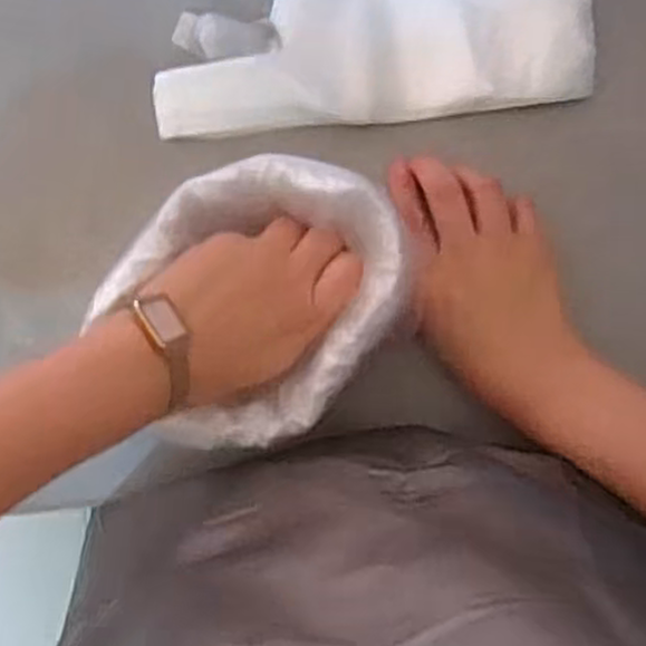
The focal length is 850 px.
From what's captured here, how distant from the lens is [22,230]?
1.747 ft

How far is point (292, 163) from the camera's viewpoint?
42.8 cm

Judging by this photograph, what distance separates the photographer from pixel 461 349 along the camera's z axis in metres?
0.462

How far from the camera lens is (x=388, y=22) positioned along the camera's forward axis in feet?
1.604

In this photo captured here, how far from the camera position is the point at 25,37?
527mm

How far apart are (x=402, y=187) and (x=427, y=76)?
0.225 ft

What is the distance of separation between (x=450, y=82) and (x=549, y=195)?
8.9cm

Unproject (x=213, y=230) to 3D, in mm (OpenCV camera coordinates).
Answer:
(-58, -50, 444)

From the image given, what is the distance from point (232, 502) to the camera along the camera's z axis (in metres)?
0.396

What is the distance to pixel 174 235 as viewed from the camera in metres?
0.440

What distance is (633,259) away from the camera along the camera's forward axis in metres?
0.497

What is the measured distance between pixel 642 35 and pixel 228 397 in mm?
316

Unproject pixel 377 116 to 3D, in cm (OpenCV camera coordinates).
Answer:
(3.2, -12.4, 49.5)

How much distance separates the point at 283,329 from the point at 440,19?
210 mm

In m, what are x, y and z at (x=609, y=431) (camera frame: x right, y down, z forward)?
(0.137, 0.049, 0.429)

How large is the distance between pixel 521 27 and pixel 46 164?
1.007 feet

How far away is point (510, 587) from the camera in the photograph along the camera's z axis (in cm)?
30.1

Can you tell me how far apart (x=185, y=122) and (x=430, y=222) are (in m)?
0.160
